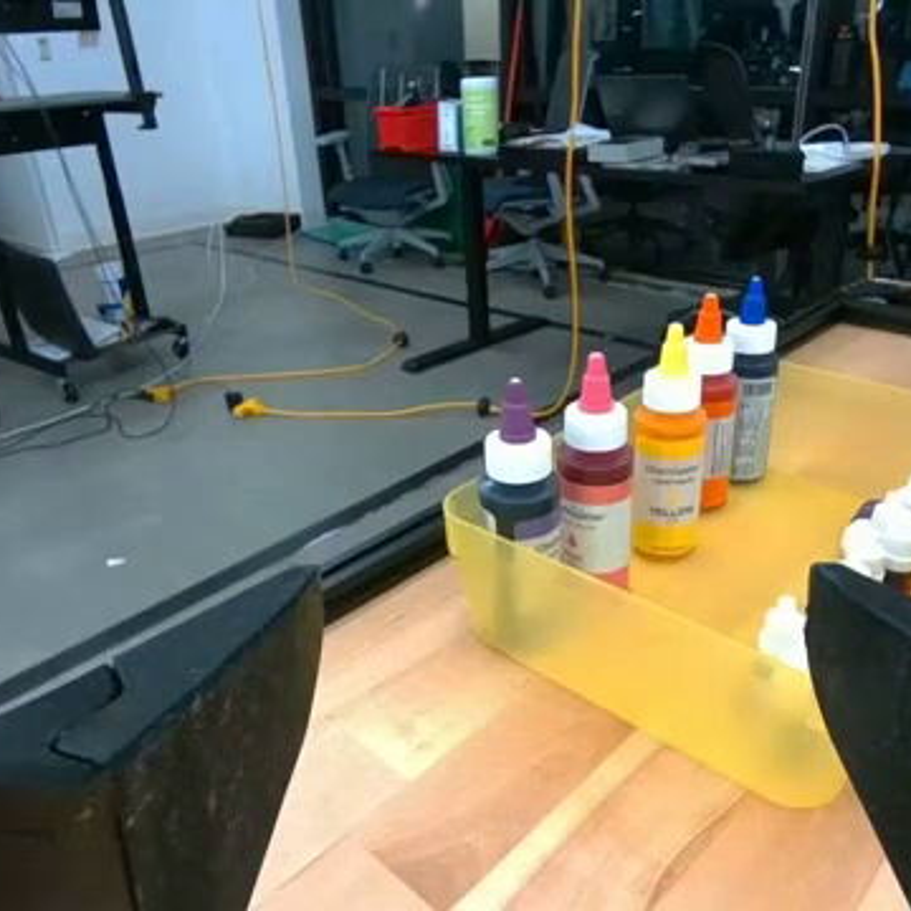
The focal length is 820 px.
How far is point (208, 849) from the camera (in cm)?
7.5
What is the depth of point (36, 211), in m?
3.785
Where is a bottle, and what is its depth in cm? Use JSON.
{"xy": [669, 433], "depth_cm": 39.2}
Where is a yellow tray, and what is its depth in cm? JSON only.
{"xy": [646, 646], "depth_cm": 30.2}
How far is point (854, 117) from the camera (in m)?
2.477
